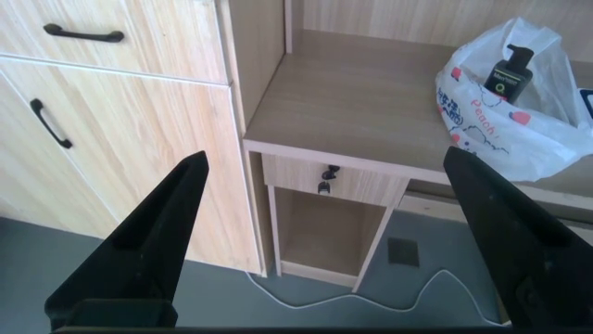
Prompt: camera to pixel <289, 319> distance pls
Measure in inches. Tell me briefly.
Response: In camera coordinates, pixel <289, 319> has a depth of 38.0 inches.

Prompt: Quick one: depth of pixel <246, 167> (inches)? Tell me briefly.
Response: Pixel <246, 167> has a depth from the camera of 23.4 inches.

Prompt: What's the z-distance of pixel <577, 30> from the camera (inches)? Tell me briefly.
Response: The range from the camera to pixel <577, 30> is 26.1 inches.

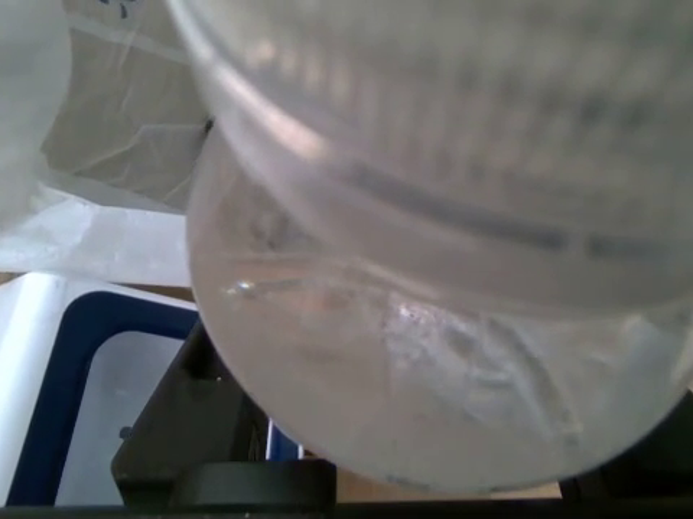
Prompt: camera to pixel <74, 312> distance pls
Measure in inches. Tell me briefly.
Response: In camera coordinates, pixel <74, 312> has a depth of 7.0 inches.

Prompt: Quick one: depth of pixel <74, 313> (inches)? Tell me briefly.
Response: Pixel <74, 313> has a depth from the camera of 7.0 inches.

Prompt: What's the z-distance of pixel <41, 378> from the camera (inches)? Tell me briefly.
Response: The range from the camera to pixel <41, 378> is 6.5 inches.

